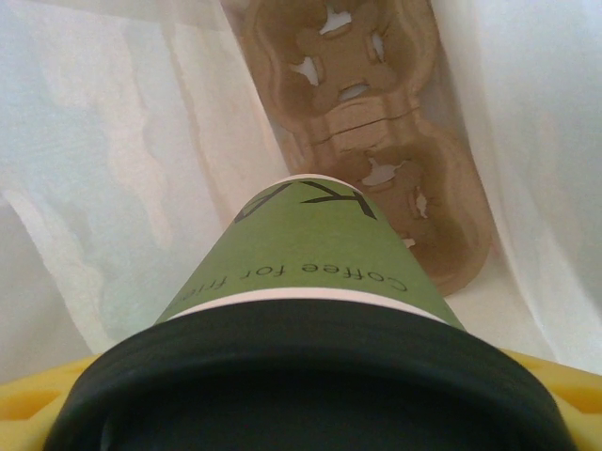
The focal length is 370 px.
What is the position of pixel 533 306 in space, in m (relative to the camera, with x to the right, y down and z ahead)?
(0.197, 0.066, 0.304)

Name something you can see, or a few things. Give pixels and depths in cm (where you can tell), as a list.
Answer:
- brown pulp cup carrier (376,141)
- small green paper cup (310,272): 7.6 cm
- white-walled bag (94,150)
- round black plastic lid (301,376): 6.0 cm

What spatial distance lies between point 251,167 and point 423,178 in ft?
0.450

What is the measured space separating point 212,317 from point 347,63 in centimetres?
24.5

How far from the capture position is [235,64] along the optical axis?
264mm

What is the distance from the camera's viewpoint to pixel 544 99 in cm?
24.6

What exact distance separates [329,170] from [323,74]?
7.0 cm

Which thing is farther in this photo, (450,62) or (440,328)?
(450,62)

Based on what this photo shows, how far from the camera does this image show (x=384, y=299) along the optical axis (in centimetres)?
6.9

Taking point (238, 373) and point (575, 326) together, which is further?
point (575, 326)

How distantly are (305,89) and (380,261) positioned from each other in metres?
0.215

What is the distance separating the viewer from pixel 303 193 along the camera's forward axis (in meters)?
0.136

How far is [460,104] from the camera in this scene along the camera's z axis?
0.266 meters

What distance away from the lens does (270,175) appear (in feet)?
0.966

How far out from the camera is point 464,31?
240 mm

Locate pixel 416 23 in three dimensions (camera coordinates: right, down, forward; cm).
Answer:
(7.8, -13.3, 24.0)

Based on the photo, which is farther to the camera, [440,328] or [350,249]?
[350,249]

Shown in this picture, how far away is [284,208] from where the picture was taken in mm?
119
